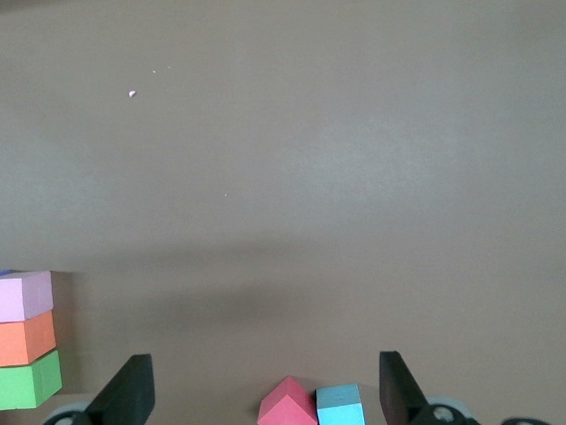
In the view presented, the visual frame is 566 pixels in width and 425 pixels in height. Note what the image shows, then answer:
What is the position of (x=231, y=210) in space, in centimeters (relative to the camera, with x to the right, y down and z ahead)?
(-7.5, -0.3, 56.7)

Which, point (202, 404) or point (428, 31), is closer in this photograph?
point (428, 31)

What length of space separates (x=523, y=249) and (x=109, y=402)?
0.584 metres

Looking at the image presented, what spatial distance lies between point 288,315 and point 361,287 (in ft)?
0.375

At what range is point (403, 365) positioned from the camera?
130 mm

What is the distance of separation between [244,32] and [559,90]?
0.454 metres

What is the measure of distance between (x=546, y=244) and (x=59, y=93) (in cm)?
74.5

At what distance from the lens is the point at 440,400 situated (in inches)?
21.76

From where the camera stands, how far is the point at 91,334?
0.587m

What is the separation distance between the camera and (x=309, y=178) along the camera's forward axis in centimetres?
55.8

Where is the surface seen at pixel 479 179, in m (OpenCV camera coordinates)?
(0.282, -0.047, 0.542)

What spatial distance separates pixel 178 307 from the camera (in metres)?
0.577

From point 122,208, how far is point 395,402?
53.4 cm

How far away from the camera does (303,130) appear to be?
55.6 cm

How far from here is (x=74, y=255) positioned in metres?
0.585

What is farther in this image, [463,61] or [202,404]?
[202,404]

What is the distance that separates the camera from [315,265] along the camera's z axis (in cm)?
56.2

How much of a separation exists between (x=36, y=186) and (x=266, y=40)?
15.96 inches

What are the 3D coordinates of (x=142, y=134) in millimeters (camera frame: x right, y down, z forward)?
(-206, -114, 571)

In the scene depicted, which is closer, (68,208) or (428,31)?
(428,31)

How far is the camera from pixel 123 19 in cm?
56.5
